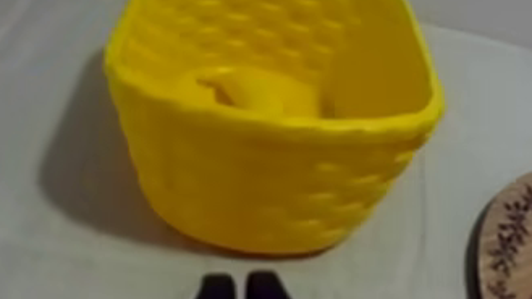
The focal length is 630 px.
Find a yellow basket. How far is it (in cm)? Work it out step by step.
Location: (270, 188)
Opposite edges: (105, 53), (420, 148)
Apparent size = sqrt((420 - 105)^2 + (148 - 53)^2) = 329 px
Actual size: about 18.4 cm
Depth = focal length * actual size / apparent size = 630 * 18.4 / 329 = 35.2 cm
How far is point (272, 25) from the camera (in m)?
0.509
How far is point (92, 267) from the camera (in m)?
0.363
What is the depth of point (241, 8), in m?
0.501
